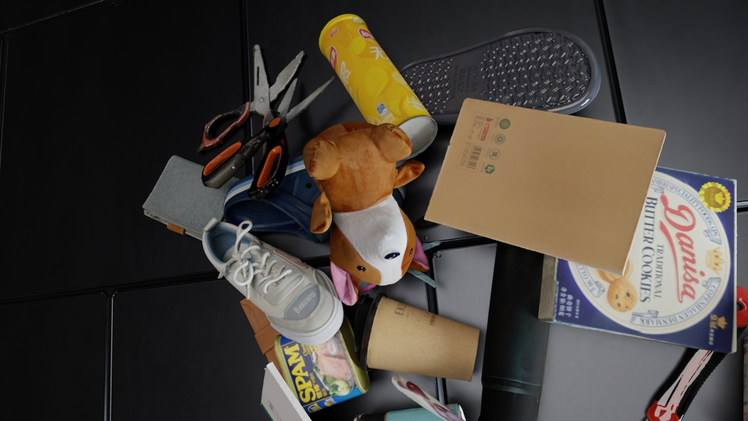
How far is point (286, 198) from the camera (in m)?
0.634
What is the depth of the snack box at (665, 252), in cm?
55.5
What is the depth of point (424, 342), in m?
0.580
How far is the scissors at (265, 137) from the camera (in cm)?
70.2
